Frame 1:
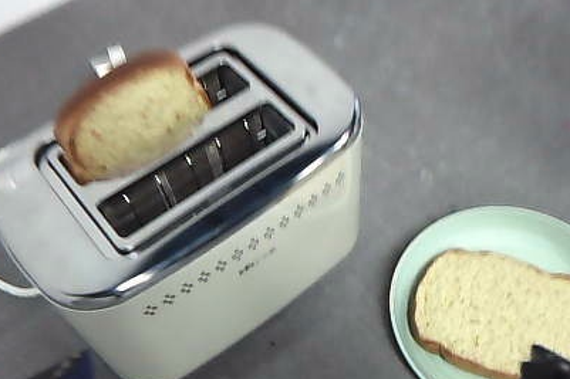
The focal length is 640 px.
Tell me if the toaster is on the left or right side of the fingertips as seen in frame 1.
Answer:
left
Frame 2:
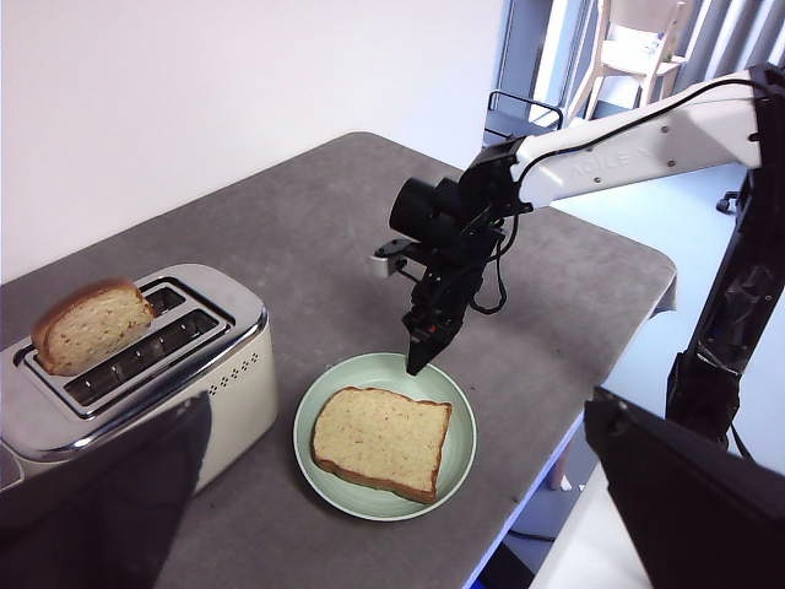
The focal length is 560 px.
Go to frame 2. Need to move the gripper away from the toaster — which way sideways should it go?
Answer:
right
